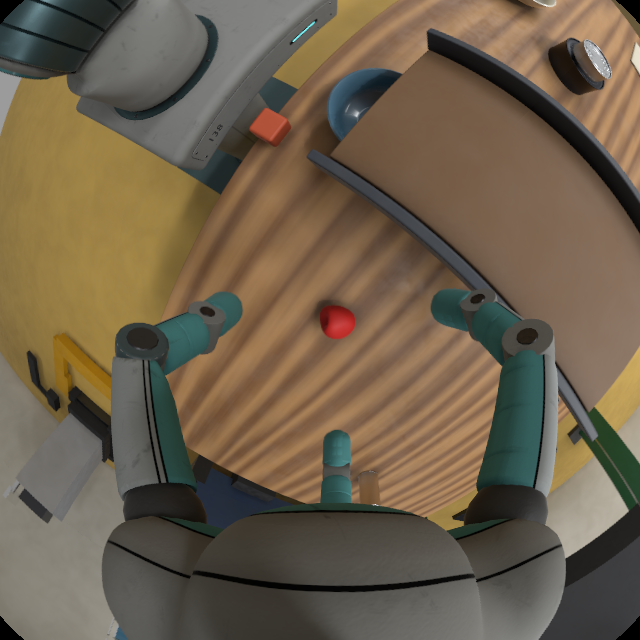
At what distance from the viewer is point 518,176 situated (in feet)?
0.495

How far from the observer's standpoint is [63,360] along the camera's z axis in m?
1.509

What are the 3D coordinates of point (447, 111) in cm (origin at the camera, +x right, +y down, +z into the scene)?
(11.2, -18.2, 15.9)

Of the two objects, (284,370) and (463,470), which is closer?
(284,370)

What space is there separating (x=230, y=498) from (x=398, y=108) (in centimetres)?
185.6

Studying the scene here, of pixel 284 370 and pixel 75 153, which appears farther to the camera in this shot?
pixel 75 153

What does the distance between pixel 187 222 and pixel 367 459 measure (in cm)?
125.1

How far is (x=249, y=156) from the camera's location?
0.281 metres

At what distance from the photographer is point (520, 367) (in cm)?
6.7

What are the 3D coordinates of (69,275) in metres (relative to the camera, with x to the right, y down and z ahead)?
(-1.806, -0.321, 1.262)

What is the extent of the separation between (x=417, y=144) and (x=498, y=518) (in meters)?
0.242

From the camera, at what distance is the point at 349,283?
0.345 metres

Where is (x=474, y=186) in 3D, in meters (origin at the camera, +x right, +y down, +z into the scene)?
(0.125, -0.108, 0.168)

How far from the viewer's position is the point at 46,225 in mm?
1102

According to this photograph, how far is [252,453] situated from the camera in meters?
0.507

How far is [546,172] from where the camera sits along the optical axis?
0.139 metres

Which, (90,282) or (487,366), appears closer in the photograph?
(487,366)

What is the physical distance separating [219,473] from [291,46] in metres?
1.921

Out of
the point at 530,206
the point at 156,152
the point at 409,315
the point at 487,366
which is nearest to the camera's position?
the point at 530,206

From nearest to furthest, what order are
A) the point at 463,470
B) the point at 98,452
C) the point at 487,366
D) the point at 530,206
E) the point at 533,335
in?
the point at 533,335
the point at 530,206
the point at 487,366
the point at 463,470
the point at 98,452

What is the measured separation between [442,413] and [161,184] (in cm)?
147.5

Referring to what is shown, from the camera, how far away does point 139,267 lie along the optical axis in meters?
1.227

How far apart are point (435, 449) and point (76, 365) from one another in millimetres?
2432
